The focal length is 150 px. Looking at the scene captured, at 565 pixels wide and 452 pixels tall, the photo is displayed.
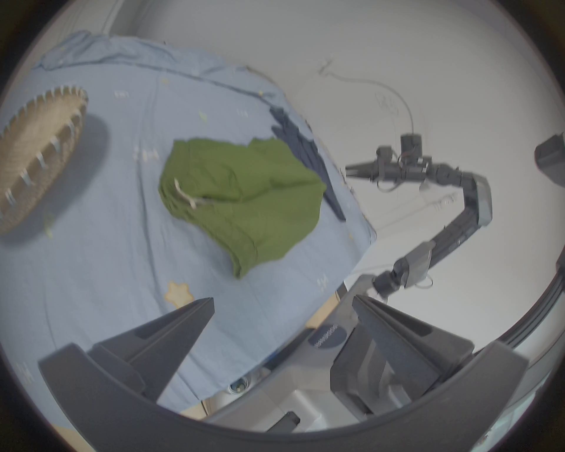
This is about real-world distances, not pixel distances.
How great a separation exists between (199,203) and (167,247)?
0.077m

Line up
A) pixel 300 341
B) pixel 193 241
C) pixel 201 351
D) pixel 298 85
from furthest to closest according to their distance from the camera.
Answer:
pixel 298 85 > pixel 300 341 > pixel 193 241 > pixel 201 351

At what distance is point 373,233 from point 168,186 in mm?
991

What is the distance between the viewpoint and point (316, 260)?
379 millimetres

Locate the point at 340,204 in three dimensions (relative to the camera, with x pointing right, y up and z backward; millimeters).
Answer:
(283, 104, -707)

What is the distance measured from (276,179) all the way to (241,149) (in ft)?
0.345

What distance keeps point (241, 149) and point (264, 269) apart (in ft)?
0.860

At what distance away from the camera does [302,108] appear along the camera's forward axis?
3.596ft

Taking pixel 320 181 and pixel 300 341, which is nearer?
pixel 300 341

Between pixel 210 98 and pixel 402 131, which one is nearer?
pixel 210 98

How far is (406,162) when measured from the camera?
30.2 cm

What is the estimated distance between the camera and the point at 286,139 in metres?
0.615

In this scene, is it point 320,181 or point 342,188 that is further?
point 342,188

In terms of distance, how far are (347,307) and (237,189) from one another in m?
0.397

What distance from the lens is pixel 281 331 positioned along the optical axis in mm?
228

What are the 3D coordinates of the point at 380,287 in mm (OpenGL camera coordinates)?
(323, -201, -425)

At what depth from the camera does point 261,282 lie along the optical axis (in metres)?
0.250

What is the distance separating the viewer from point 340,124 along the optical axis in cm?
92.4

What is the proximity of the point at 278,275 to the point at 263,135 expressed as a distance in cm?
48.3

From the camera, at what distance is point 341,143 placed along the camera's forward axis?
955 millimetres

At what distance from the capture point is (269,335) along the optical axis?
0.694 ft

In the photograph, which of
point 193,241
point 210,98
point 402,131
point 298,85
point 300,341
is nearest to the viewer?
point 193,241

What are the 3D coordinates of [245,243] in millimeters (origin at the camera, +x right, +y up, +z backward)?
(-47, -23, -191)
